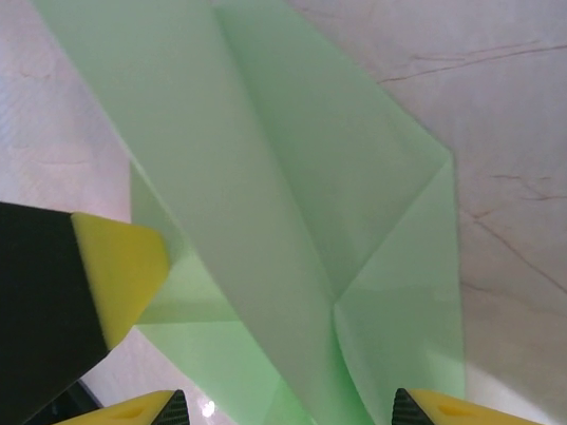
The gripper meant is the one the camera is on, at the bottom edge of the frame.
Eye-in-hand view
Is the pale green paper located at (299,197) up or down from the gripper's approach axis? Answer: Up.
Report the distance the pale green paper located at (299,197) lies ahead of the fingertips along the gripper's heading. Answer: 2.2 inches.
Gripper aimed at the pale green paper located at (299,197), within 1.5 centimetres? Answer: No.
